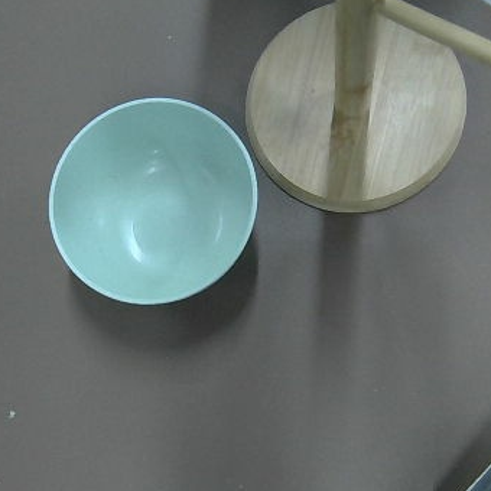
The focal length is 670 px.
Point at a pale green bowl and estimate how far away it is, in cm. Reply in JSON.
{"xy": [153, 192], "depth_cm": 47.1}
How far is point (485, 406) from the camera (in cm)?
43.4
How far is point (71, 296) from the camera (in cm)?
47.9
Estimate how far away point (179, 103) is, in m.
0.43
